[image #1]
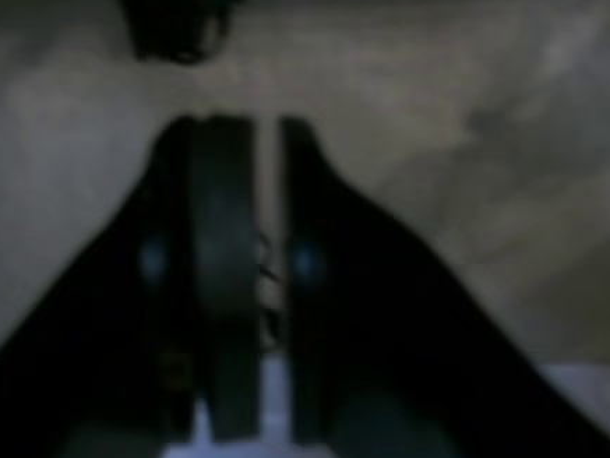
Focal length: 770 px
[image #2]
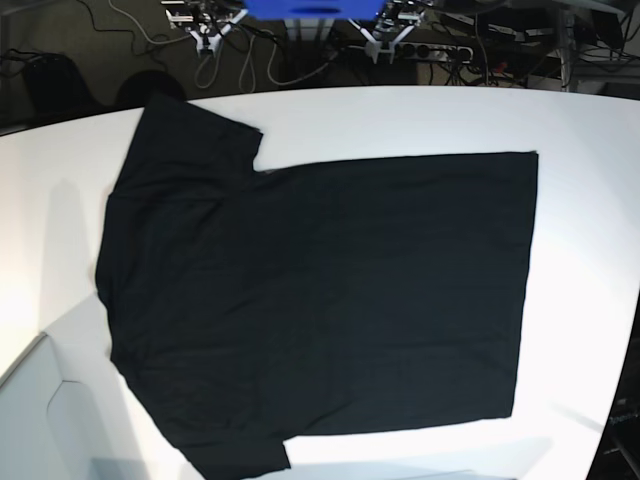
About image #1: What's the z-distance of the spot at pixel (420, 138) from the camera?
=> 82 centimetres
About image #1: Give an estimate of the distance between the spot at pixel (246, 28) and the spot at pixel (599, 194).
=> 44 centimetres
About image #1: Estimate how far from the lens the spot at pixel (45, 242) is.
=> 97 centimetres
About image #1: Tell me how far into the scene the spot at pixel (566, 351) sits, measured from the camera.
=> 113 centimetres
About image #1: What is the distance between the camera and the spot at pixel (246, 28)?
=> 71 centimetres
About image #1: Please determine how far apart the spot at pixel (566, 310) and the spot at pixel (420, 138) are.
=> 39 centimetres
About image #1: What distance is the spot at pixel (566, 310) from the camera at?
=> 106 centimetres
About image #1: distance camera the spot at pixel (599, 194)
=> 88 centimetres
